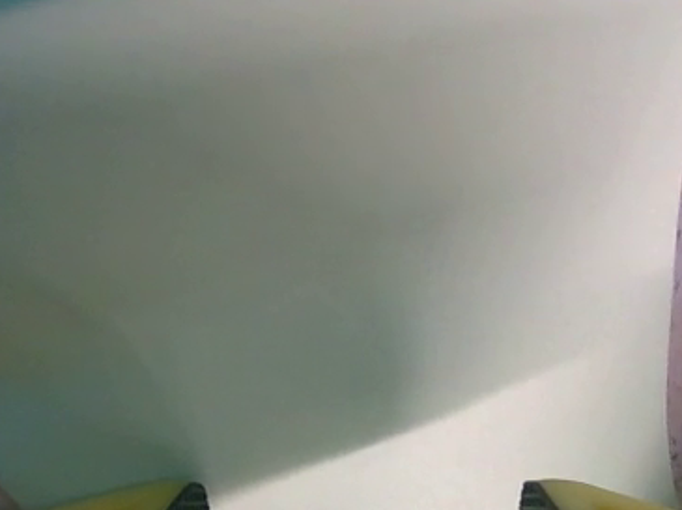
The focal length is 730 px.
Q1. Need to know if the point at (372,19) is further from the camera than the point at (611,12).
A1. nope

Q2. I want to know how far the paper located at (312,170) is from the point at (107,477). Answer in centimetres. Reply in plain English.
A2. Approximately 4.5 cm.

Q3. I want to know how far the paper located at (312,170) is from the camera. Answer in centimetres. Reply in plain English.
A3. Estimated at 9.3 cm.

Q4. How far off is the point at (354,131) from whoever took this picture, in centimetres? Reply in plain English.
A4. It's 9.5 cm away.

